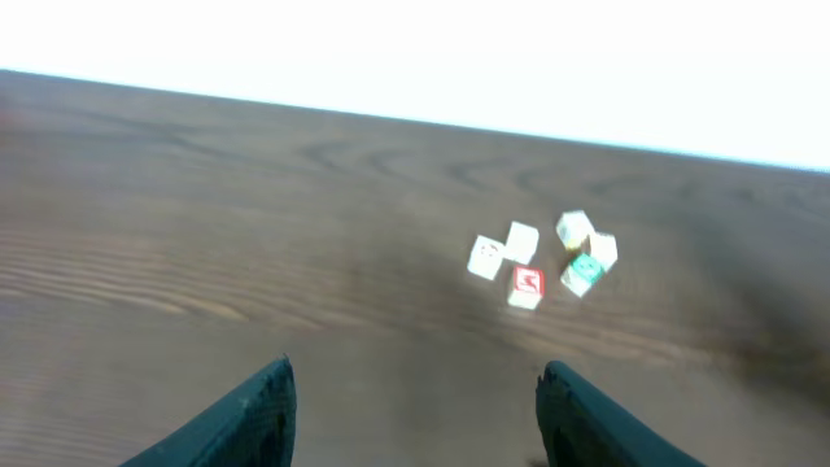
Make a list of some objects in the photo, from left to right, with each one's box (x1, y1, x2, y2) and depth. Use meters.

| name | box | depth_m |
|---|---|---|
| small white cube | [467, 236, 504, 280] | 0.457 |
| small white cube | [504, 222, 540, 265] | 0.473 |
| small white cube | [507, 266, 545, 310] | 0.435 |
| small white cube | [556, 210, 594, 250] | 0.496 |
| small white cube | [560, 253, 604, 297] | 0.457 |
| small white cube | [586, 232, 617, 272] | 0.480 |

